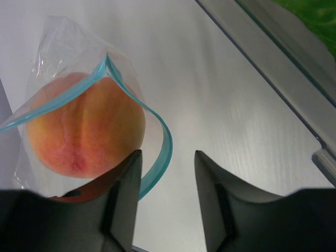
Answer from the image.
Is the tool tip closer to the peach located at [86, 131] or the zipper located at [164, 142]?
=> peach
